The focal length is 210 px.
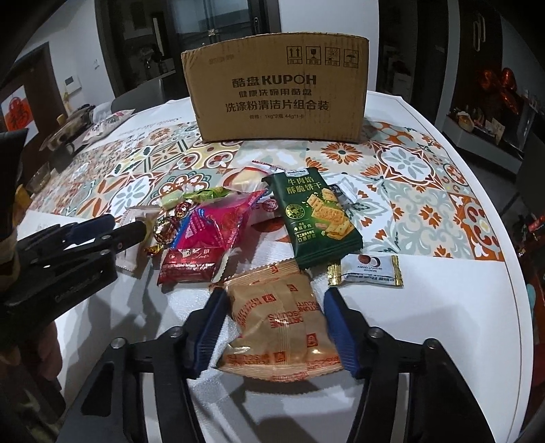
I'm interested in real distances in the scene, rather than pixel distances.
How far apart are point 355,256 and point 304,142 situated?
189 mm

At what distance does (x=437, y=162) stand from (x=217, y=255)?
31.9cm

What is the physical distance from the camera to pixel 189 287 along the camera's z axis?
0.489ft

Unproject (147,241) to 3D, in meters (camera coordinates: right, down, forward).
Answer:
(-0.123, 0.007, 0.175)

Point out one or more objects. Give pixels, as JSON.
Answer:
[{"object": "white wall", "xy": [323, 17]}]

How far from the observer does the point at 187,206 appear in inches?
7.35

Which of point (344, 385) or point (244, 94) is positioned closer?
point (344, 385)

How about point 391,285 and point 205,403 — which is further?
point 391,285

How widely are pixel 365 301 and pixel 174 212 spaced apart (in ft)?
0.591

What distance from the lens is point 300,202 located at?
157 mm

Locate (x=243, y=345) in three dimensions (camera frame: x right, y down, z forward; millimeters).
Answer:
(-16, 54, 92)

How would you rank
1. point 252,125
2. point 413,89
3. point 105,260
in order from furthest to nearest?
1. point 413,89
2. point 252,125
3. point 105,260

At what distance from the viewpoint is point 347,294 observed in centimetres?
13.5

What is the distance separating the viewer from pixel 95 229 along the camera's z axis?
5.76 inches

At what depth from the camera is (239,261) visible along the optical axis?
0.524 feet

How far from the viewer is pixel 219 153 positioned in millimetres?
267

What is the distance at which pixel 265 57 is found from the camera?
0.583 feet

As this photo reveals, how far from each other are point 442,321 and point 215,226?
186mm
